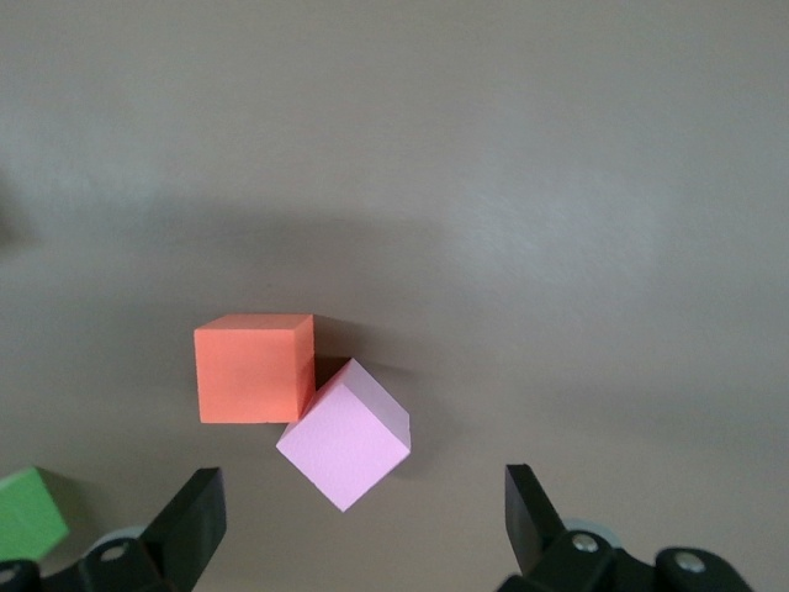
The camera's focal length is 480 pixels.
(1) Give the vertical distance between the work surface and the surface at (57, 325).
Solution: Approximately 0 mm
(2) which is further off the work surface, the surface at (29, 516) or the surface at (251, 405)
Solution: The surface at (251, 405)
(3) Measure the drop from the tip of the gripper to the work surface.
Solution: Approximately 185 mm
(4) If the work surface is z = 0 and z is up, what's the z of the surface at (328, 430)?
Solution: Approximately 63 mm
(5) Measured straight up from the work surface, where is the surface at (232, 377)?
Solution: Approximately 61 mm
